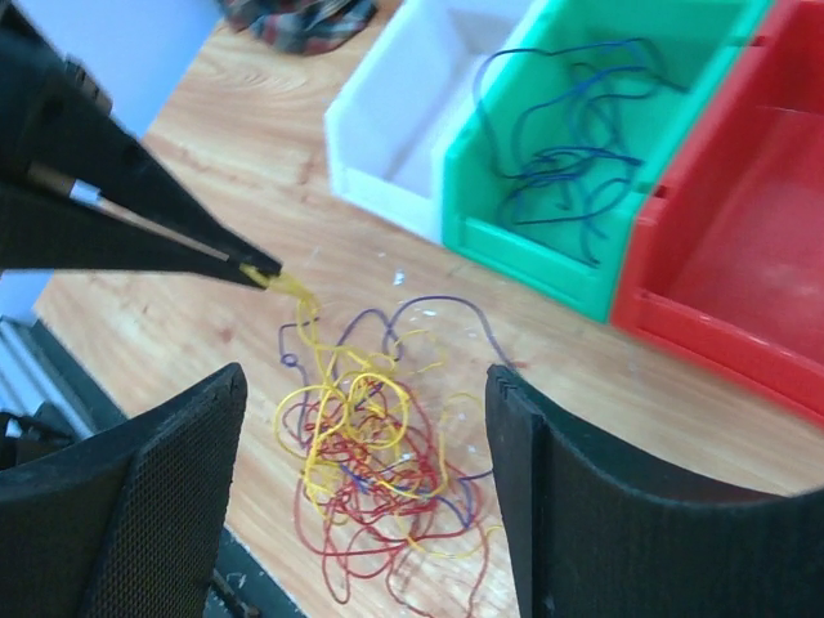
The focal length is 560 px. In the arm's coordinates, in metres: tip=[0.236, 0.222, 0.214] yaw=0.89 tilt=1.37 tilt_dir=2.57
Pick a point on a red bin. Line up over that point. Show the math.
Red bin: pixel (778, 283)
Where the gripper would land: (552, 487)
Gap right in the image ≈ 0.133 m
Gap up in the image ≈ 0.093 m
Image right, in the arm's axes = (cos(yaw), sin(yaw)) = (cos(0.89), sin(0.89)) = (0.629, 0.777)
Image up, in the arm's axes = (-sin(yaw), cos(yaw)) = (-0.777, 0.629)
Move = gap right · image right + gap up · image up = 0.133 · (0.629, 0.777) + 0.093 · (-0.777, 0.629) = (0.011, 0.162) m
New position = tip + move = (0.236, 0.222) + (0.011, 0.162) = (0.247, 0.384) m
Length of the move = √(0.011² + 0.162²) = 0.162 m
Already lined up (within 0.02 m)? 0.162 ≥ 0.02, so no
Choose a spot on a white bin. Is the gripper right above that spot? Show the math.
White bin: pixel (399, 112)
Where the gripper would land: (552, 487)
Gap right in the image ≈ -0.074 m
Gap up in the image ≈ 0.291 m
Image right, in the arm's axes = (cos(yaw), sin(yaw)) = (cos(0.89), sin(0.89)) = (0.629, 0.777)
Image up, in the arm's axes = (-sin(yaw), cos(yaw)) = (-0.777, 0.629)
Move = gap right · image right + gap up · image up = -0.074 · (0.629, 0.777) + 0.291 · (-0.777, 0.629) = (-0.273, 0.126) m
New position = tip + move = (0.236, 0.222) + (-0.273, 0.126) = (-0.037, 0.348) m
Length of the move = √((-0.273)² + 0.126²) = 0.301 m
Lined up (within 0.02 m)? 0.301 ≥ 0.02, so no
